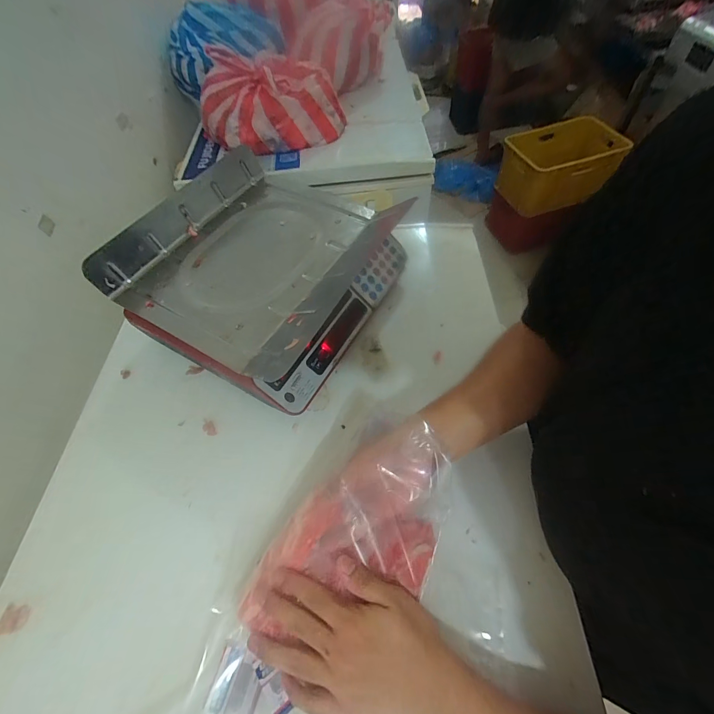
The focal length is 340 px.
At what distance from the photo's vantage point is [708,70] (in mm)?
1159

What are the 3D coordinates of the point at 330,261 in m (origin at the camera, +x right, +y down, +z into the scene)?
(-0.040, -0.142, 0.513)

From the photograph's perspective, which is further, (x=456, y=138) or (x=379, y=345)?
(x=456, y=138)

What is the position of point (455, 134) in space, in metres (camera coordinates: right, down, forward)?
(0.676, -1.529, 2.369)

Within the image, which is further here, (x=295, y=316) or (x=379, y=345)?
(x=379, y=345)

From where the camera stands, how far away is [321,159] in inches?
33.03

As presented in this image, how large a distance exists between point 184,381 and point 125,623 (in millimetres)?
299

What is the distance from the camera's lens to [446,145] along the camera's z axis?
2.423 meters

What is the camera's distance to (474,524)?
40.4 centimetres

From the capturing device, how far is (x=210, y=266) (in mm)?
521

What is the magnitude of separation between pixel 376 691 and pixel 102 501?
38.9cm

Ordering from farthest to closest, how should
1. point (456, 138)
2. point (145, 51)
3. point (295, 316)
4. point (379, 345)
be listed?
point (456, 138) > point (145, 51) > point (379, 345) > point (295, 316)

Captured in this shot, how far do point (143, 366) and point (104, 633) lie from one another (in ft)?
1.116

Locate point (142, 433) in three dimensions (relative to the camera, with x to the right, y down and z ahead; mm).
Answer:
(-308, 110, 496)

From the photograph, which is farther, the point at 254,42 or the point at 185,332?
the point at 254,42

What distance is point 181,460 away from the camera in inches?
18.50

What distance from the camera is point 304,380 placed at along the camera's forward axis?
1.560 feet

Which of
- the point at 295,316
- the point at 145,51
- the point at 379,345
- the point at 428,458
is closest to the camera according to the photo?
the point at 428,458

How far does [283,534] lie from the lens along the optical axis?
382 millimetres

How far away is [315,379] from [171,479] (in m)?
0.229

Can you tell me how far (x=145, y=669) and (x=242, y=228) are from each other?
0.567m

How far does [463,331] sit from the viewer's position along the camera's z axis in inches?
22.35

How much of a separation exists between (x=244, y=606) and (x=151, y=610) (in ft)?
0.378
